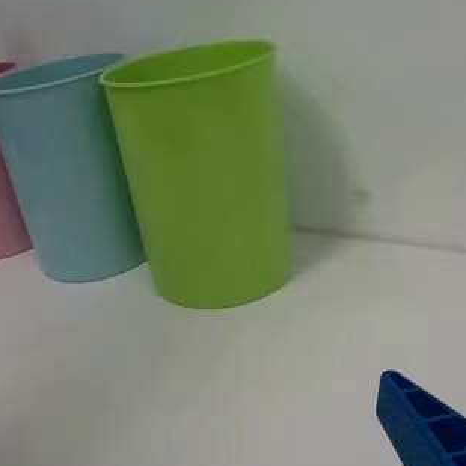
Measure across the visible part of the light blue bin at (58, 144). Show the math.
Actual size ≈ 24.6 cm
Edges: (50, 64), (74, 280)
Size in the image = √((74 − 50)² + (280 − 64)²) = 217 px
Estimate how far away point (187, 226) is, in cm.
50.7
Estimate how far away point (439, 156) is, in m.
0.52
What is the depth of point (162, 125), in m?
0.47
